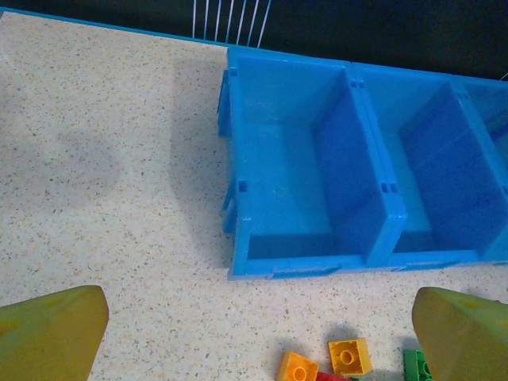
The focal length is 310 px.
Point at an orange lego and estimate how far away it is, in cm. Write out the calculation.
Position in the image: (350, 356)
Opposite edges: (332, 361), (369, 354)
Size in pixels = √((369 − 332)² + (361 − 354)²) = 38 px
True size ≈ 3.9 cm
Distance from the camera = focal length × true size ÷ size in pixels = 310 × 3.9 ÷ 38 = 31.8 cm
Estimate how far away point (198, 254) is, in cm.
34.7
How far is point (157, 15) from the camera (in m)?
0.478
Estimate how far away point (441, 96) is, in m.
0.404
